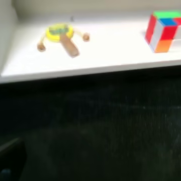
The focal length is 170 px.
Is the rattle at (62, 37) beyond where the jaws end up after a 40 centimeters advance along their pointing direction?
no
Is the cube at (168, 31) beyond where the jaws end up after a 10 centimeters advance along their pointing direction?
yes
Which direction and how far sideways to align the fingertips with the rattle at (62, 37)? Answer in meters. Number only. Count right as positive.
-0.079
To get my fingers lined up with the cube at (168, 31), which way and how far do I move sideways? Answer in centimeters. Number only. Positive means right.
+9.6
